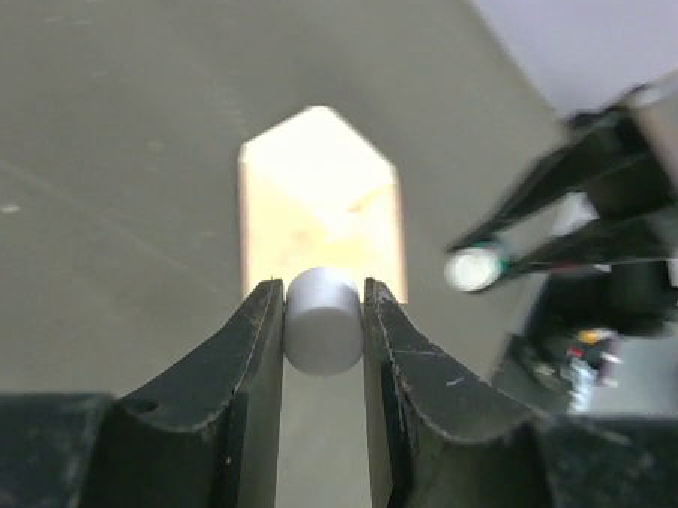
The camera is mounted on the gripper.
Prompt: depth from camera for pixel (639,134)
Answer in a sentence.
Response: That's 0.237m.

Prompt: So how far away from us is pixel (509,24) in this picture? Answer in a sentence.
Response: I'd say 0.793m.

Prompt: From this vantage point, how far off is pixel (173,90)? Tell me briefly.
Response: Somewhere near 0.453m.

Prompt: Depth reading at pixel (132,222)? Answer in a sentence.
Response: The camera is 0.412m from pixel (132,222).

